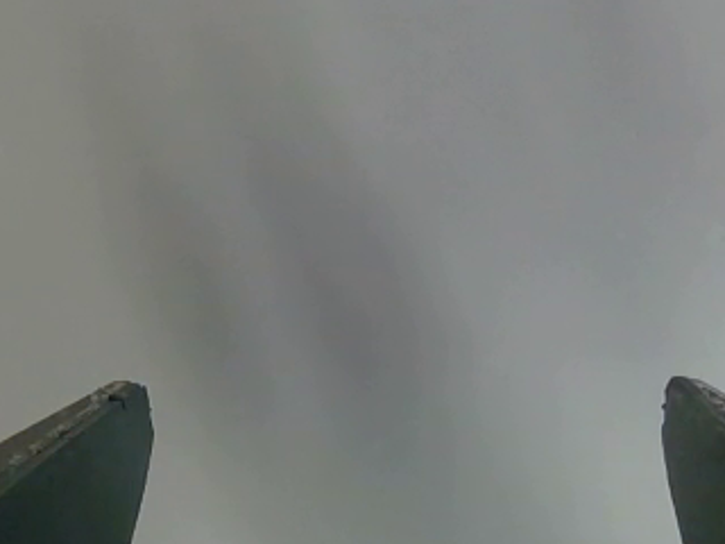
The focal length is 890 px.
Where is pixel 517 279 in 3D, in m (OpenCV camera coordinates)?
(0.042, 0.002, 0.239)

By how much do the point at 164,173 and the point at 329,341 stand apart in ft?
0.22

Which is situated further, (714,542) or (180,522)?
(180,522)

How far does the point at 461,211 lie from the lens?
0.783 feet

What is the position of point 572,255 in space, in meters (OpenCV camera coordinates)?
(0.056, -0.005, 0.235)

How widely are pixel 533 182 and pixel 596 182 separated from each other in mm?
16

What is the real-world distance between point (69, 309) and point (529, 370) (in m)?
0.14

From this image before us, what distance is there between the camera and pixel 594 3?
0.729ft

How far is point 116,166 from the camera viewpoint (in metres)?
0.25

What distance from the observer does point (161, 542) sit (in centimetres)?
27.5

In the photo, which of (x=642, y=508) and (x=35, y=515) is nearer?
(x=35, y=515)

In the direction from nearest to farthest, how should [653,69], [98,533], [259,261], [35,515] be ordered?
[35,515] < [98,533] < [653,69] < [259,261]

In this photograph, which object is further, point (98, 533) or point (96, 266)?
point (96, 266)

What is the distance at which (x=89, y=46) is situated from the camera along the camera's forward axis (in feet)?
0.82

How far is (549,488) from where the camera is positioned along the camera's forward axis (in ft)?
0.82

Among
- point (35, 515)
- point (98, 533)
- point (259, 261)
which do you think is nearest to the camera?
point (35, 515)

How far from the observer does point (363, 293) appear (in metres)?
0.25

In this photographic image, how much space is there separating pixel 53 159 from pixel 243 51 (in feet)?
0.21

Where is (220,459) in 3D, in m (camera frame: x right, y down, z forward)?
(-0.042, 0.056, 0.266)

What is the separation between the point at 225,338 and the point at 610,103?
4.93 inches

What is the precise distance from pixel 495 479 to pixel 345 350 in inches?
2.23

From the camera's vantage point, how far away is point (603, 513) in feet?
0.81

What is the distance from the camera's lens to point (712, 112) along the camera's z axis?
22.2 centimetres
